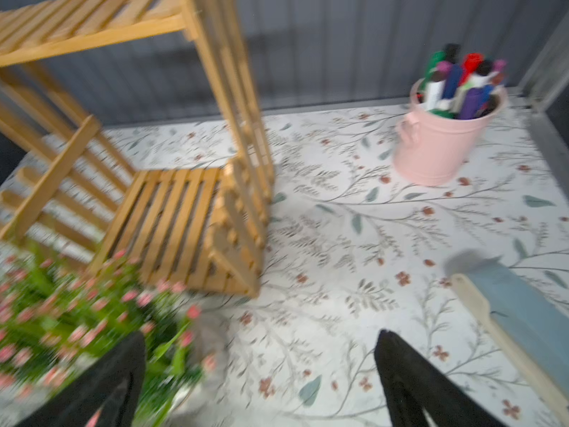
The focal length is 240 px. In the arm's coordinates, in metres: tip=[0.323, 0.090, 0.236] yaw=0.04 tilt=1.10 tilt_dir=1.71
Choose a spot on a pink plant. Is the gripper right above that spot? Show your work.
Pink plant: at (45, 325)
Where the gripper would land: (306, 379)
Gap right in the image ≈ -0.219 m
Gap up in the image ≈ 0.032 m
Image right, in the arm's axes = (cos(yaw), sin(yaw)) = (cos(0.04), sin(0.04)) = (0.999, 0.040)
Image up, in the arm's axes = (-sin(yaw), cos(yaw)) = (-0.040, 0.999)
Move = gap right · image right + gap up · image up = -0.219 · (0.999, 0.040) + 0.032 · (-0.040, 0.999) = (-0.220, 0.023) m
Goal = tip + move = (0.323, 0.090) + (-0.220, 0.023) = (0.103, 0.113) m
Distance to move = √((-0.220)² + 0.023²) = 0.221 m
Lined up (within 0.02 m)? 0.221 ≥ 0.02, so no
